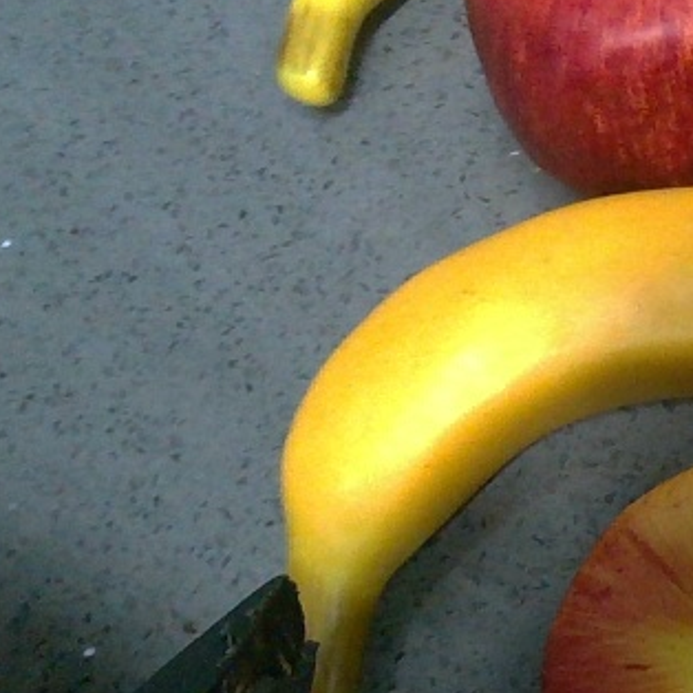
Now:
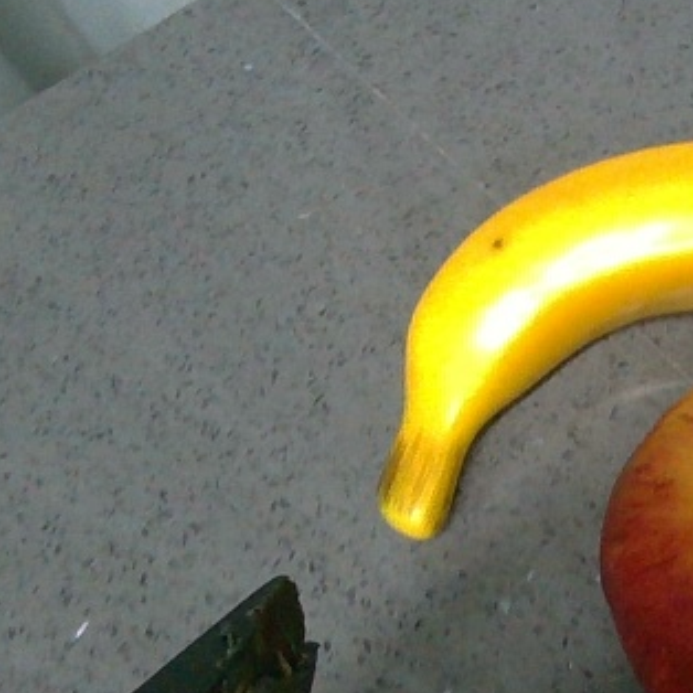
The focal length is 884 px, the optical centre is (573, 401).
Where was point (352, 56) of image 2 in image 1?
out of view
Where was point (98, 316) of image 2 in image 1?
out of view
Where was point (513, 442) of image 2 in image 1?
[402, 32]
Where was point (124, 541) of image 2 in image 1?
[43, 164]
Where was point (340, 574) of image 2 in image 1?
[250, 158]
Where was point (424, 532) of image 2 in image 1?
[321, 92]
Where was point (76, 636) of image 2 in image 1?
[6, 243]
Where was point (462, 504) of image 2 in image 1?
[358, 87]
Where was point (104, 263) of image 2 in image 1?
out of view
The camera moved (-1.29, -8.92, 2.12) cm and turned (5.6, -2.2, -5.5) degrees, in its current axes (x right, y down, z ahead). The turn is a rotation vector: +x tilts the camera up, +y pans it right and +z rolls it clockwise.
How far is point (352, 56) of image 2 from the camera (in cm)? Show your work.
In image 1: out of view, so can't triangulate
Estimated depth ≈ 30.8 cm
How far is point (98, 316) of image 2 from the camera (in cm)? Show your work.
In image 1: out of view, so can't triangulate
Estimated depth ≈ 26.5 cm
